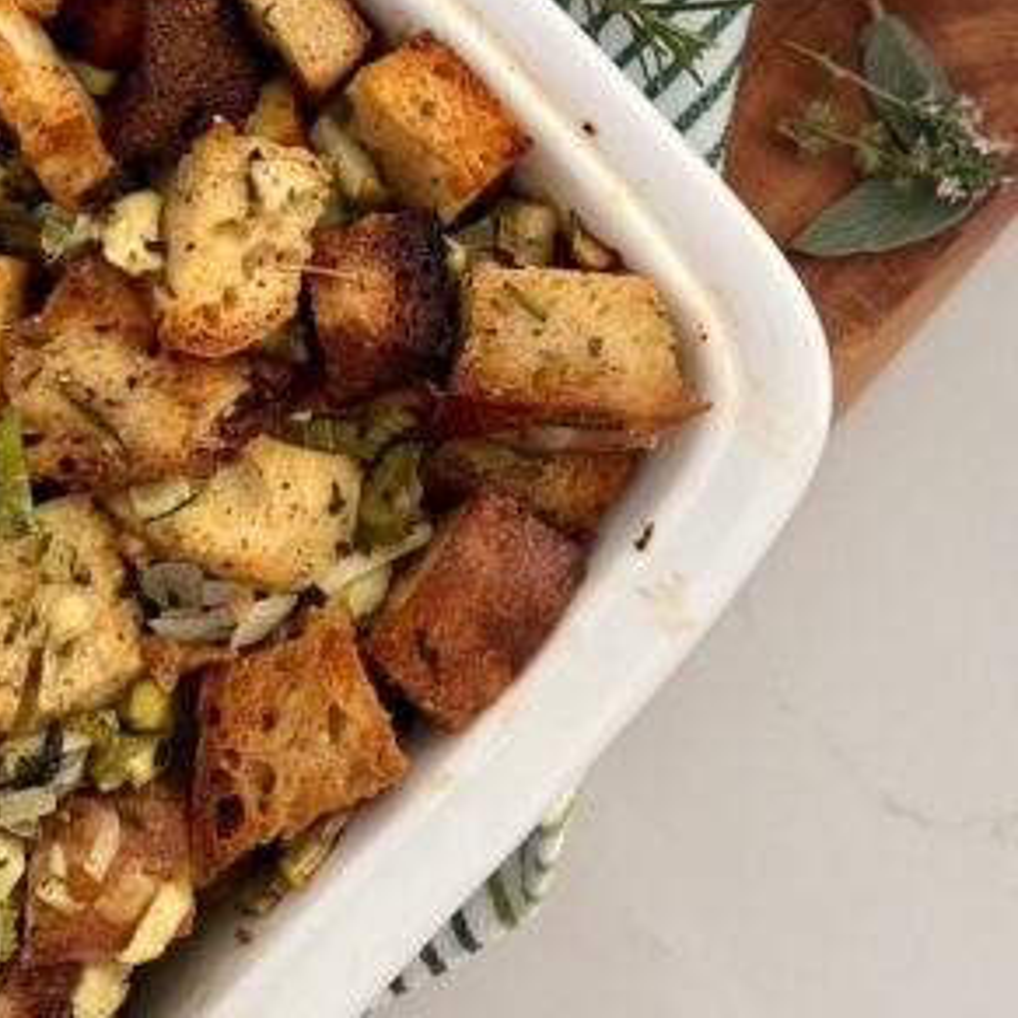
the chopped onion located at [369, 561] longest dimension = 1.9 cm.
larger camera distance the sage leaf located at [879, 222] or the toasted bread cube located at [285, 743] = The sage leaf.
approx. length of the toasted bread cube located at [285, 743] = 4.4 cm.
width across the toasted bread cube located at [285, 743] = 3.1 cm.
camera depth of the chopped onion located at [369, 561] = 49.6 cm.
